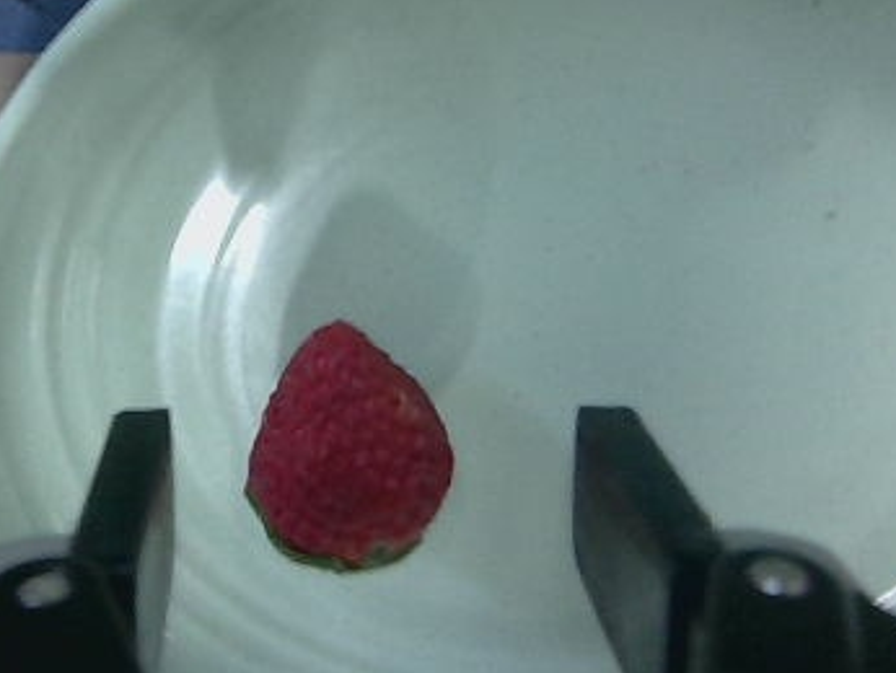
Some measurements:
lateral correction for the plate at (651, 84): Right
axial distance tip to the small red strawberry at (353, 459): 1.1 centimeters
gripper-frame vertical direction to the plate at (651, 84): Up
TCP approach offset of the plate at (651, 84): 1.9 centimeters
